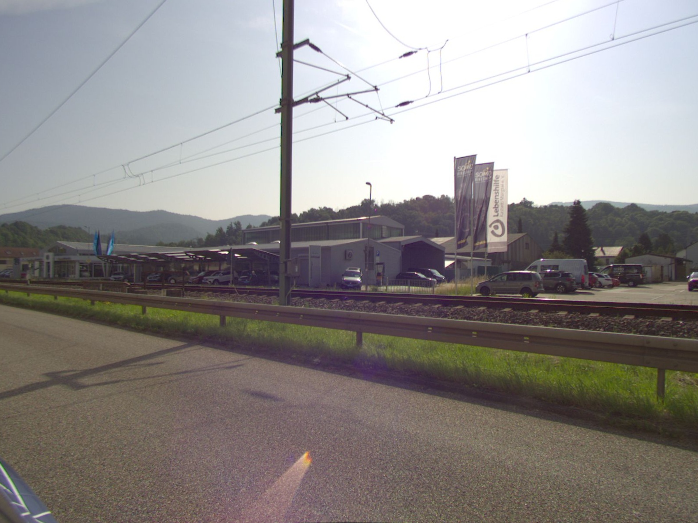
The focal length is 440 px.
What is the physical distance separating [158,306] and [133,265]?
170 feet

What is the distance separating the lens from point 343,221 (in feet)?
189

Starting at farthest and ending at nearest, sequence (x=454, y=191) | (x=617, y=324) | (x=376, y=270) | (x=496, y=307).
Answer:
1. (x=376, y=270)
2. (x=454, y=191)
3. (x=496, y=307)
4. (x=617, y=324)

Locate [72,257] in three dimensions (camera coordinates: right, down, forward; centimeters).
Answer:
(-4798, -61, 7581)

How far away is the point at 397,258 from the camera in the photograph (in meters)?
51.2

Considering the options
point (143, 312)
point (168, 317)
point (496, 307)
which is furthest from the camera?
point (143, 312)

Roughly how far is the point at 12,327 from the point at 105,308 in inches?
101

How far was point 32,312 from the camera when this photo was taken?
1570 centimetres

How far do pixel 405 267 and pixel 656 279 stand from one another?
36838 millimetres

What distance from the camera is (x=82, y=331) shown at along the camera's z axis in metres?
10.5

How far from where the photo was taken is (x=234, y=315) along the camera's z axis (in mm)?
8985

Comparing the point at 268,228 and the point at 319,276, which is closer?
the point at 319,276

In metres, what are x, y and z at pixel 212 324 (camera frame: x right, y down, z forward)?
(-3.01, 1.37, 9.66)

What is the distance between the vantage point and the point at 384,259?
49.0 meters

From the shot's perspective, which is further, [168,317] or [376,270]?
[376,270]

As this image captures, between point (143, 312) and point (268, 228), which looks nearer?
point (143, 312)

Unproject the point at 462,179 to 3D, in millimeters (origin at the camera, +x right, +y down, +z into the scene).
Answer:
(7455, -5223, 28477)

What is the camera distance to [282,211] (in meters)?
12.4

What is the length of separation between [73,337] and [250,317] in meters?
4.31

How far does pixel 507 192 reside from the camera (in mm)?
31793

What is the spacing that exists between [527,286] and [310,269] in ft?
63.1

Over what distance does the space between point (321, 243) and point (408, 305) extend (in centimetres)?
3634

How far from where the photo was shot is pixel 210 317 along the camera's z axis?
11140mm
